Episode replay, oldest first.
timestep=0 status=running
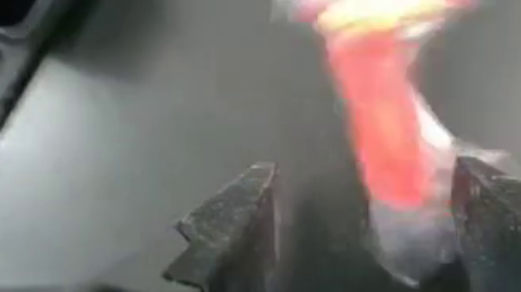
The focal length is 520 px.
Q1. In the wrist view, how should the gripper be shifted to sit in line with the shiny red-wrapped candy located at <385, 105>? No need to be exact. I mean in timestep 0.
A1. 7mm right, 10mm up

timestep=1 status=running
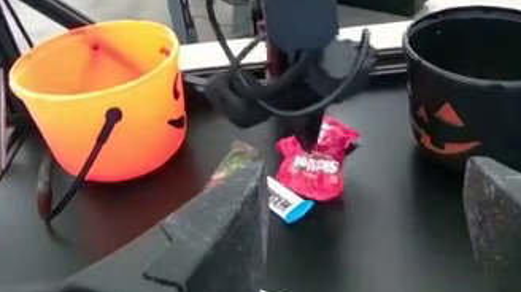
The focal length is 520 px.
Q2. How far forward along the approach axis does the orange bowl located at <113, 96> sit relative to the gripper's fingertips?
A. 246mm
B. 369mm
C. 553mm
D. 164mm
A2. B. 369mm

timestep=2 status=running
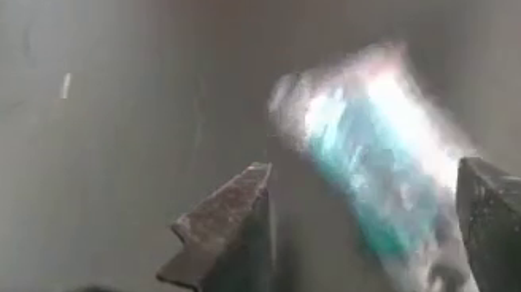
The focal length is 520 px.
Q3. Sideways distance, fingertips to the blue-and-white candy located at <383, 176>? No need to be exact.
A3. 7mm right

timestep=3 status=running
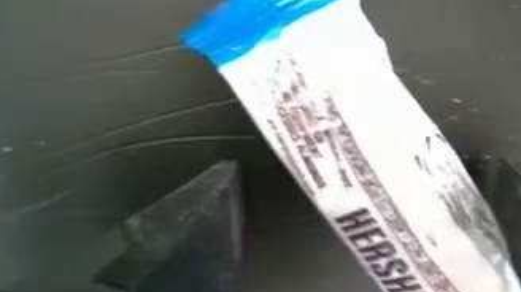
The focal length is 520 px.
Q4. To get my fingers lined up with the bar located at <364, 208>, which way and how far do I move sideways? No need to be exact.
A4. 1mm left

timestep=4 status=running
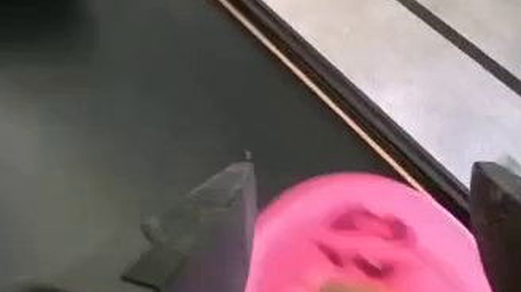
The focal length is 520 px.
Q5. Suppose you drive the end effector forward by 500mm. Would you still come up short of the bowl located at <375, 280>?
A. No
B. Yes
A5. A. No

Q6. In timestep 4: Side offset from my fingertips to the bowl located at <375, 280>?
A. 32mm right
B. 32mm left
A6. A. 32mm right

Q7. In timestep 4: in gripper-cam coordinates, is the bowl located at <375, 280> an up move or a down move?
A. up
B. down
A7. B. down

